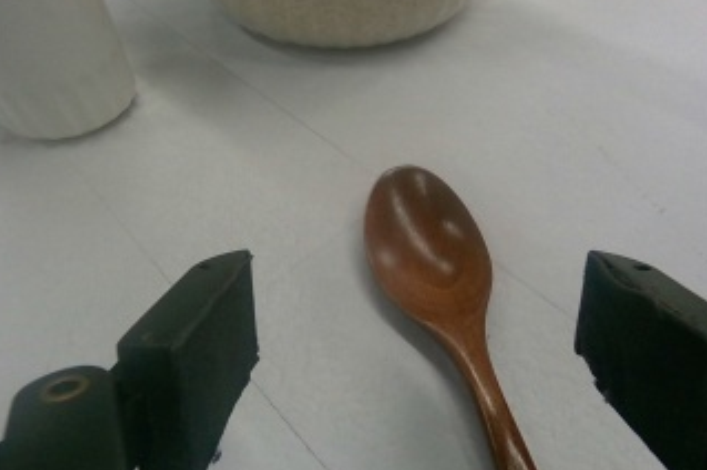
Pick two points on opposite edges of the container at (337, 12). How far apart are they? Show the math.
Actual size ≈ 11.9 cm
Edges: (231, 18), (451, 18)
Size in the image = 451 − 231 = 220 px
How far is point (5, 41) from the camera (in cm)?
17.8
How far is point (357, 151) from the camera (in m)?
0.22
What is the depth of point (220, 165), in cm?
21.2
